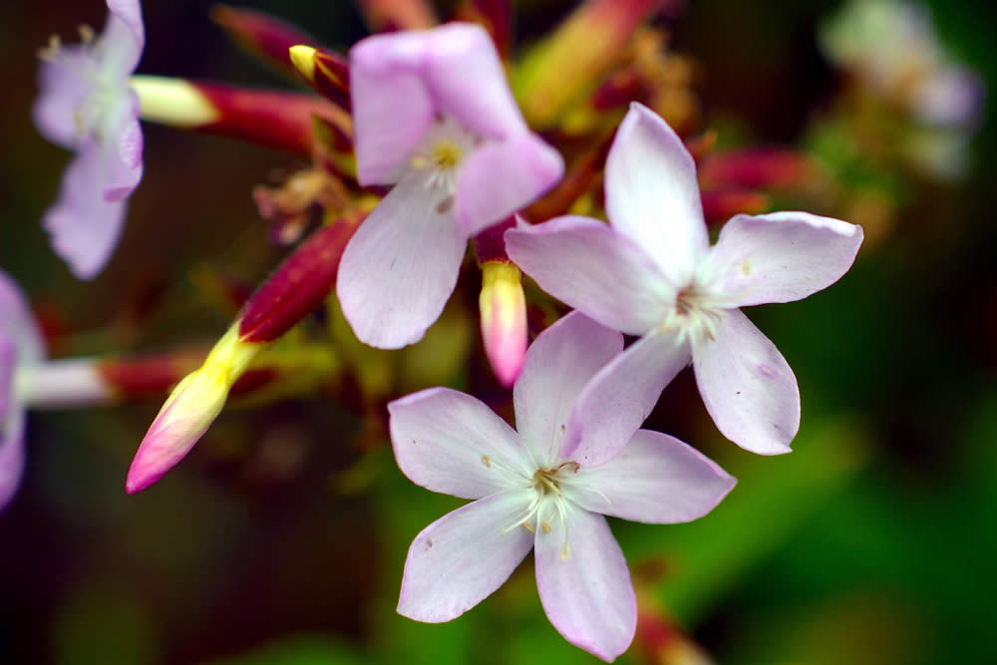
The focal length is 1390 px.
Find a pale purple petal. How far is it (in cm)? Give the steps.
Pixel: (655, 193)
Opposite edges: (631, 104), (683, 285)
Size in the image = √((683 - 631)² + (285 - 104)²) = 188 px
Actual size ≈ 1.3 cm
Distance from the camera = focal length · actual size / size in the image = 1390 · 1.3 / 188 = 9.6 cm
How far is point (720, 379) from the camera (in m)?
0.10
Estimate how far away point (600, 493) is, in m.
0.10
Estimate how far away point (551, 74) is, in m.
0.14
